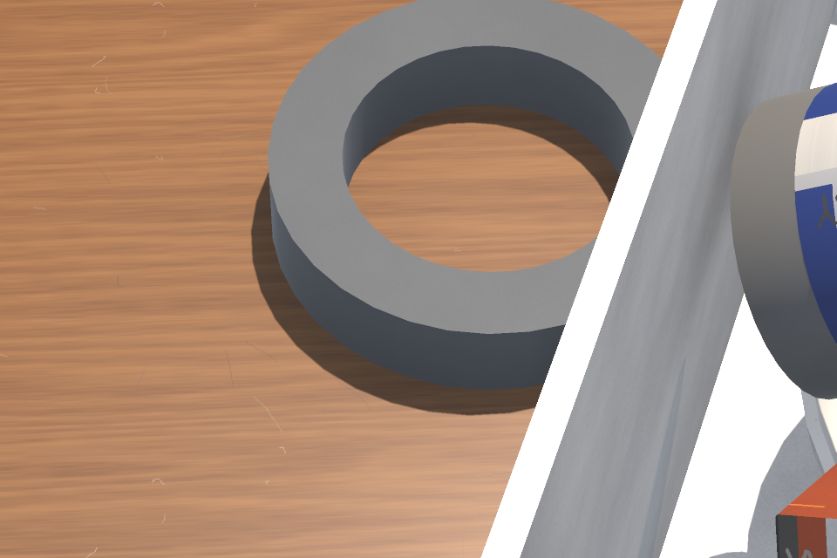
Seen from the camera, the surface at (815, 247) lies at a depth of 0.590m.
Looking at the surface at (361, 286) and the surface at (818, 231), what sits nearer the lens is the surface at (818, 231).
For the surface at (765, 227) versus the surface at (458, 271), the deeper object is the surface at (458, 271).
The surface at (361, 286) and the surface at (61, 556) are 0.100m apart.
